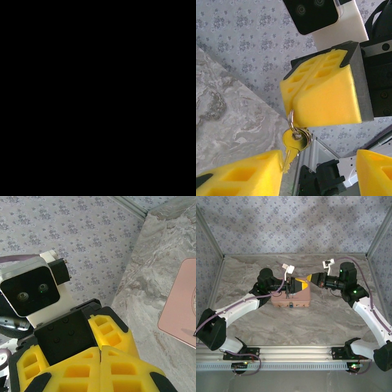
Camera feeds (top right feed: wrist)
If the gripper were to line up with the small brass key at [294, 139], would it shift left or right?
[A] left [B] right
A
